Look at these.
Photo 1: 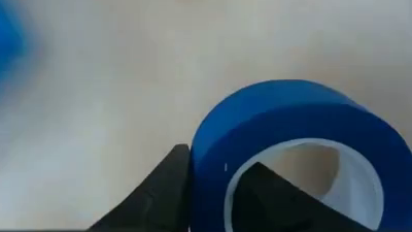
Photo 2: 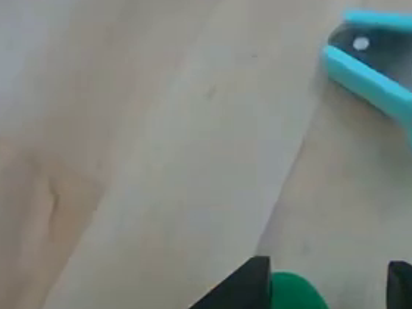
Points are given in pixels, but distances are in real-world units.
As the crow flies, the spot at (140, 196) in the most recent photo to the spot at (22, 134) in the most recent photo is 42 mm.
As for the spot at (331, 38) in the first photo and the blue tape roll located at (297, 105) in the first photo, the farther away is the spot at (331, 38) in the first photo.
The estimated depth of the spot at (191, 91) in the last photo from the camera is 167 mm.
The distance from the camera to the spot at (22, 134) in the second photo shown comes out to 161 mm.
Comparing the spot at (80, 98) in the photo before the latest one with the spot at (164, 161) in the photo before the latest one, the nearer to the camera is the spot at (164, 161) in the photo before the latest one.
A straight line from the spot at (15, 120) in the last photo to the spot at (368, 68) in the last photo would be 112 mm long.
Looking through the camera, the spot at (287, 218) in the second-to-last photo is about 65 mm away.
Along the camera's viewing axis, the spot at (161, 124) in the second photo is 163 mm out.
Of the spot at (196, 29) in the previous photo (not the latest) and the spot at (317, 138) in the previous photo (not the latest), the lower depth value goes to the spot at (317, 138) in the previous photo (not the latest).
